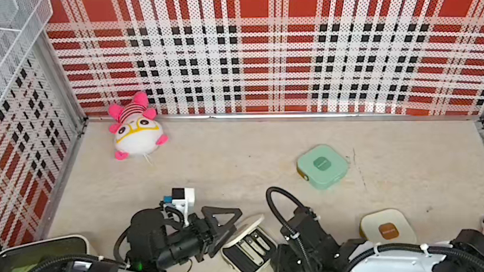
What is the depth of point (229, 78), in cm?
119.6
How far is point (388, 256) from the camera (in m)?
0.616
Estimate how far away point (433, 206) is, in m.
1.048
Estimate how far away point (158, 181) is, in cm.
110.2
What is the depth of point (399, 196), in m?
1.075
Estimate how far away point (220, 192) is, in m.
1.081
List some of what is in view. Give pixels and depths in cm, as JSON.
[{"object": "mint green manicure case", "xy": [322, 166], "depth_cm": 109.1}, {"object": "pink white owl plush", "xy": [136, 131], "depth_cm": 110.2}]
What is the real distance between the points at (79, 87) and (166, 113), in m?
0.245
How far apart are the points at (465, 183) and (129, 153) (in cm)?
85.8
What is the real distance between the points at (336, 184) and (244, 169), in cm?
23.8
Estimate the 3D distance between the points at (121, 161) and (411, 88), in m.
0.822
